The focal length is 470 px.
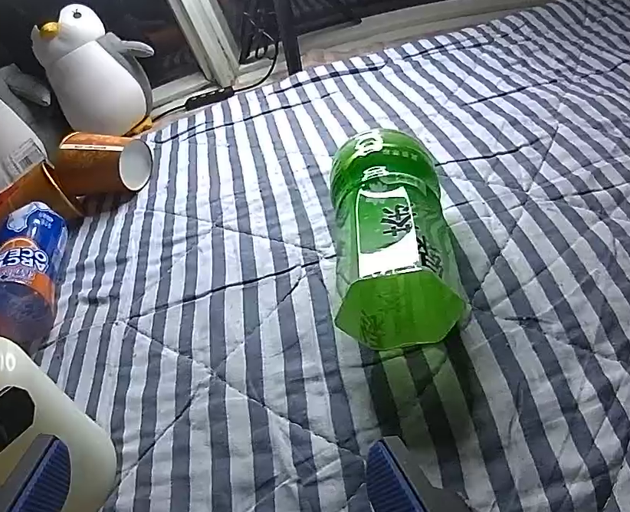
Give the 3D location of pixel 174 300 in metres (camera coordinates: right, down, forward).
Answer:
(-0.095, 0.030, 0.310)

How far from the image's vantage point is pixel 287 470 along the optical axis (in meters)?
0.20

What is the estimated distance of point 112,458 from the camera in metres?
0.22

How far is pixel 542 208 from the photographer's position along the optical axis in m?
0.28

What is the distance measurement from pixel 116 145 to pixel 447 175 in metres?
0.30

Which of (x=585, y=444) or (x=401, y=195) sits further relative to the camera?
(x=401, y=195)

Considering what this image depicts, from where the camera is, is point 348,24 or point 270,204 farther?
point 348,24

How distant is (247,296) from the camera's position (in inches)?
11.60

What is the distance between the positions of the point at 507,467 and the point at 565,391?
4.7cm

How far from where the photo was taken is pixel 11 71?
0.53 metres

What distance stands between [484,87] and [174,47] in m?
0.46

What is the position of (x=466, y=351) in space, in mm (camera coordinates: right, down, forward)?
(77, 45, 226)

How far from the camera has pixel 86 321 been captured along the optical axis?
1.043 ft

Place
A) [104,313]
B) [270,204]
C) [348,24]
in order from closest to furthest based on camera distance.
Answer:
[104,313] → [270,204] → [348,24]

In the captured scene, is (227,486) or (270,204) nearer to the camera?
(227,486)

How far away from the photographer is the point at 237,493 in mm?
196

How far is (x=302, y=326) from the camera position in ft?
0.87

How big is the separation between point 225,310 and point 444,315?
13.7 centimetres

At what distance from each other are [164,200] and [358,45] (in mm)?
362

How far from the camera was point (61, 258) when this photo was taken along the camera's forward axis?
0.37 metres

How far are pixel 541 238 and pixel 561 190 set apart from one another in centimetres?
5.1

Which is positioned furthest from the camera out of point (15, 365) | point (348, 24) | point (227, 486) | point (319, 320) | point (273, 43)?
point (348, 24)

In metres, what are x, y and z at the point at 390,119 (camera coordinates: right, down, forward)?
(0.071, -0.122, 0.414)
